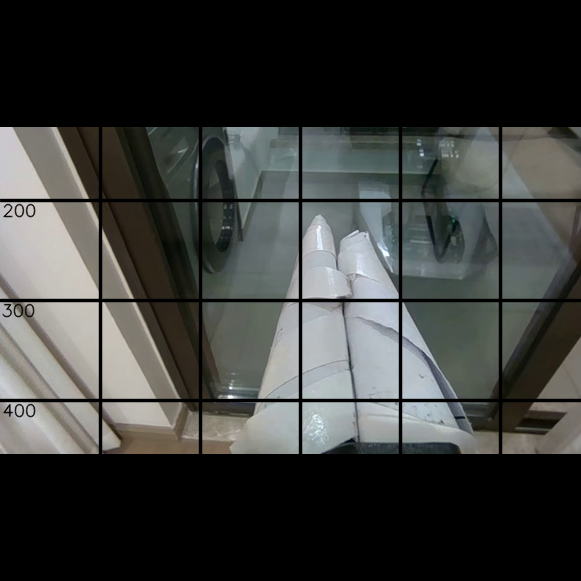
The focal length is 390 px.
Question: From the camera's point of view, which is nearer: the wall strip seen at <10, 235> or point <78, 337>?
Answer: The wall strip seen at <10, 235>.

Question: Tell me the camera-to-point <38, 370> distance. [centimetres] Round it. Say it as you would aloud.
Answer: Ninety-four centimetres.

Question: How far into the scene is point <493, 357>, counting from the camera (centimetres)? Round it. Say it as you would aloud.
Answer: One hundred three centimetres.

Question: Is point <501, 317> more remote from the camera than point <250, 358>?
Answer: No.

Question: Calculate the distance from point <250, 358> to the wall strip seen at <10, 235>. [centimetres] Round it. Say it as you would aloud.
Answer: Sixty-seven centimetres.

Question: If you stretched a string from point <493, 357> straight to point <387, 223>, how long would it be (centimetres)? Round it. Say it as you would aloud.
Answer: Fifty-four centimetres.

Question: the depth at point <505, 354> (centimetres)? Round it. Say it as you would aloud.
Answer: One hundred one centimetres.

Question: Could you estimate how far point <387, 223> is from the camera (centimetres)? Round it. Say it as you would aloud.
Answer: Seventy-seven centimetres.

